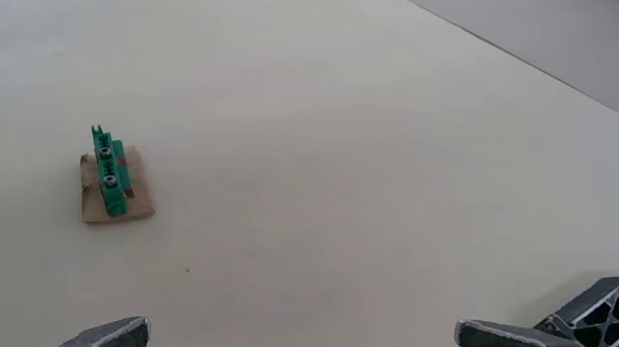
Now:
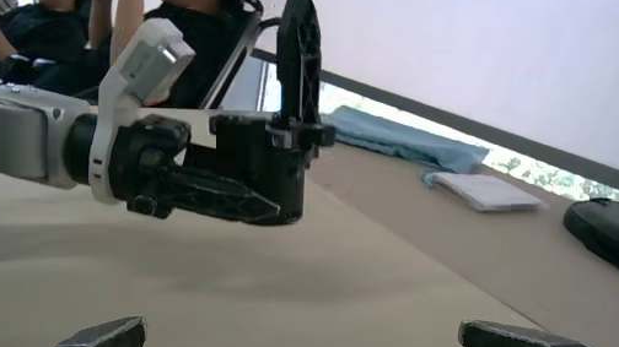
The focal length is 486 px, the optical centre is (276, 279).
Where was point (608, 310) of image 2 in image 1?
[584, 30]
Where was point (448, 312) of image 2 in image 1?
[406, 44]
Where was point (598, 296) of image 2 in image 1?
[577, 17]
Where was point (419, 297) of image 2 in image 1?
[376, 32]
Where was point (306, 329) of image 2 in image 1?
[251, 69]
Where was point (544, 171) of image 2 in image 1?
out of view
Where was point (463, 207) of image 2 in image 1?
out of view
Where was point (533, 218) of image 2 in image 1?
out of view
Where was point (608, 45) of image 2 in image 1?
out of view
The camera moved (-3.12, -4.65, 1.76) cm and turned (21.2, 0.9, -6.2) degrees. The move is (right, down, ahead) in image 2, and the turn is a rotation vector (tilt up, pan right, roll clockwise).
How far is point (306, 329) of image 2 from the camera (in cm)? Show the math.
Match in image 1: (251, 69)
Lens distortion: small
Without the rotation = (251, 69) rotated by (-21.2, -0.9, 6.2) degrees = (257, 259)
Parallax in y = 259 - 329 = -70 px
Pixels from centre = 259 - 279 = -20 px
Depth = (focal length * move down - pixels from centre * move ahead) / parallax = (486 * (-4.65) - (-20) * 1.76) / (-70) = (-2259.9 - (-35.2)) / (-70) = -2224.7 / (-70) = 31.8 cm
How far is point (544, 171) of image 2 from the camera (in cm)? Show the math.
Match in image 1: out of view, so can't triangulate
Depth by eye ~ 89.3 cm
